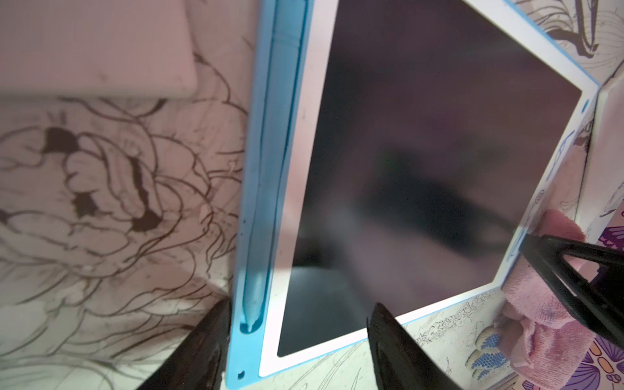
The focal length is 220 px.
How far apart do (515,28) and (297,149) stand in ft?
0.419

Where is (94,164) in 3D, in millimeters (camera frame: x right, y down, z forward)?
(-57, -7, 60)

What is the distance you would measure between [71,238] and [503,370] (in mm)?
628

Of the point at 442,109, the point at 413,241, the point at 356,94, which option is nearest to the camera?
the point at 356,94

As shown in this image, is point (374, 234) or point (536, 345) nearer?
point (374, 234)

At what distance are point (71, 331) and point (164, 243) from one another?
0.039 m

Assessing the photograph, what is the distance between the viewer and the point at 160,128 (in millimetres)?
64

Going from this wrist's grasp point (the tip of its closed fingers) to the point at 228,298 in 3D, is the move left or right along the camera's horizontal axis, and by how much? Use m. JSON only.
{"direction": "left", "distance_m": 0.031}

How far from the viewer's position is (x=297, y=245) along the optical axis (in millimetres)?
94

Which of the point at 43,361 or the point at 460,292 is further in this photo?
the point at 460,292

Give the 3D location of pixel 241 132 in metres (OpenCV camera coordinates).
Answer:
(-0.020, -0.018, 0.074)

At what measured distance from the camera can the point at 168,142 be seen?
6.6 centimetres

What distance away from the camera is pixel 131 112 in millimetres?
60

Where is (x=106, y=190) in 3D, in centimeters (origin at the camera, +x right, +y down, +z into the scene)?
(-5.6, 0.0, 6.3)

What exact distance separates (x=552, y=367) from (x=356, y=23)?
39.3 cm

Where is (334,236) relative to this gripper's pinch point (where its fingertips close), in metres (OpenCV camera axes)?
(0.015, -0.031, 0.006)

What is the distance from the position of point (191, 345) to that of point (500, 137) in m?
0.183

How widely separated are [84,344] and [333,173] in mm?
105

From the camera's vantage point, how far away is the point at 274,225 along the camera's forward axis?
8.6cm

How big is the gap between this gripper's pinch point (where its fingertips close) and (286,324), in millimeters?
18

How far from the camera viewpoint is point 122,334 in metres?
0.079

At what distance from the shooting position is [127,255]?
0.071 meters

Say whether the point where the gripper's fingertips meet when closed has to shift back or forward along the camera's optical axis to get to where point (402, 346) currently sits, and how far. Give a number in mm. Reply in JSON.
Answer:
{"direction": "back", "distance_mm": 26}

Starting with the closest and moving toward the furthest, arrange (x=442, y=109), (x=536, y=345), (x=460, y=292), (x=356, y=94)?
(x=356, y=94)
(x=442, y=109)
(x=460, y=292)
(x=536, y=345)

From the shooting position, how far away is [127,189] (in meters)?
0.066

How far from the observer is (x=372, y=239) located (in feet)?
0.373
